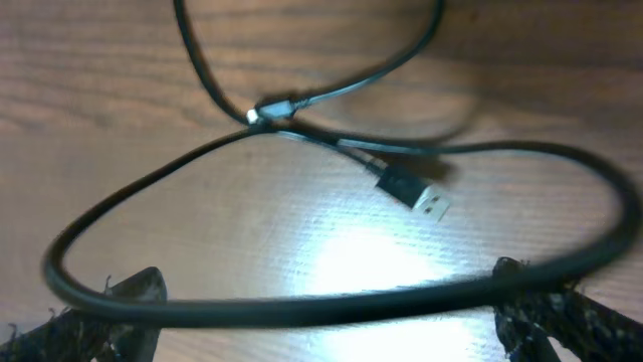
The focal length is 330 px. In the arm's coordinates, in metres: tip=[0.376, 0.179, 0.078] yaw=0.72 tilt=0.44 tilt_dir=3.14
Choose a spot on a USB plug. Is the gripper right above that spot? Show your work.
USB plug: pixel (422, 197)
Spot straight below the gripper: (373, 222)
Gap right in the image ≈ 0.024 m
Gap up in the image ≈ 0.016 m
Image right, in the arm's axes = (cos(yaw), sin(yaw)) = (cos(0.72), sin(0.72)) = (0.752, 0.659)
Image up, in the arm's axes = (-sin(yaw), cos(yaw)) = (-0.659, 0.752)
Move = gap right × image right + gap up × image up = 0.024 × (0.752, 0.659) + 0.016 × (-0.659, 0.752) = (0.008, 0.028) m
New position = tip + move = (0.376, 0.179) + (0.008, 0.028) = (0.384, 0.207) m
Length of the move = √(0.008² + 0.028²) = 0.029 m
Lined up (within 0.02 m)? 0.029 ≥ 0.02, so no
